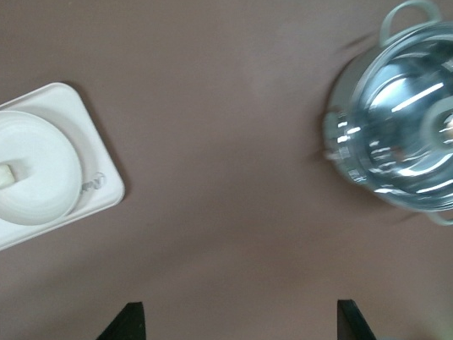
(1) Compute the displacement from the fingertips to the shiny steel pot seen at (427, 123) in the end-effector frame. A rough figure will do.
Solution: Right 0.21 meters; up 0.11 meters; forward 0.24 meters
